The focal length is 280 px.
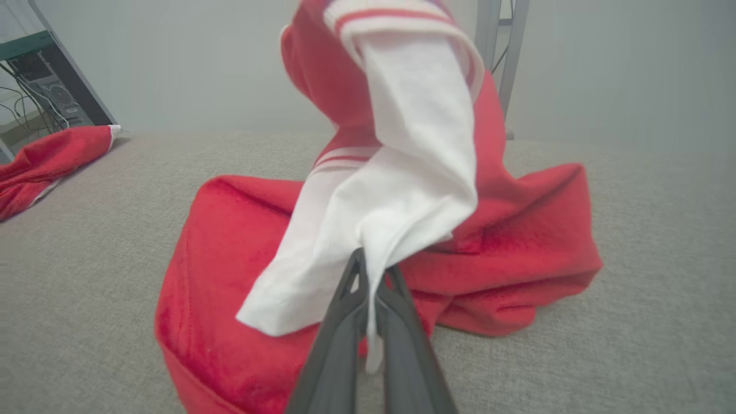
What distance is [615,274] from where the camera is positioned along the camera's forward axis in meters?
0.136

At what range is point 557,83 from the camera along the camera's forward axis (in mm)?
445

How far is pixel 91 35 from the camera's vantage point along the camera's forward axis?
1.988 ft

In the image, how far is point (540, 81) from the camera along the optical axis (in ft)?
1.483

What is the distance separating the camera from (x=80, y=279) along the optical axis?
18.2 centimetres

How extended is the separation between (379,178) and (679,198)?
0.216m

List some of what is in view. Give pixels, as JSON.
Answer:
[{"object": "white panel", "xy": [414, 172]}]

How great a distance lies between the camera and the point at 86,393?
0.128 meters

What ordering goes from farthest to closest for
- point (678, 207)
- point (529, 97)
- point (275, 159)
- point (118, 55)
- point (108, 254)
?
point (118, 55)
point (529, 97)
point (275, 159)
point (108, 254)
point (678, 207)

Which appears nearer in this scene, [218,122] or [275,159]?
[275,159]

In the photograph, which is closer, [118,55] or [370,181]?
[370,181]

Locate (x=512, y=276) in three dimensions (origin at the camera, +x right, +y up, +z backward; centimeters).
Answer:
(5.1, -1.6, -9.7)

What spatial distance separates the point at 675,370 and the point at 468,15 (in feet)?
1.617

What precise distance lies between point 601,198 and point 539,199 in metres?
0.132

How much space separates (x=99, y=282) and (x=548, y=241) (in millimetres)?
250

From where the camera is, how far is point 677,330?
0.369ft

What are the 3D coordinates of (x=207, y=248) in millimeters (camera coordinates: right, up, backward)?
(-82, -9, -147)

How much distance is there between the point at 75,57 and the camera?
0.662m
